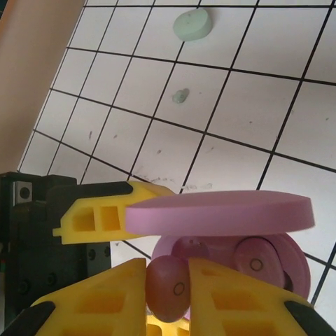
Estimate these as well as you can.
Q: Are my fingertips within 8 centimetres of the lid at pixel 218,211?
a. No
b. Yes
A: b. Yes
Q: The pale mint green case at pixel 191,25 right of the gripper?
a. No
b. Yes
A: b. Yes
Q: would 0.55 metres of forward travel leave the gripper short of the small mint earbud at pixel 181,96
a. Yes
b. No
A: b. No
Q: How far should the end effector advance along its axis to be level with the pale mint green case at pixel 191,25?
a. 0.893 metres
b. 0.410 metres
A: b. 0.410 metres
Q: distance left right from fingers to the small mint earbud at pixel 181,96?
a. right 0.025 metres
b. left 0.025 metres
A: a. right 0.025 metres
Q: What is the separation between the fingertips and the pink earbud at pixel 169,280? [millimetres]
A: 10 millimetres
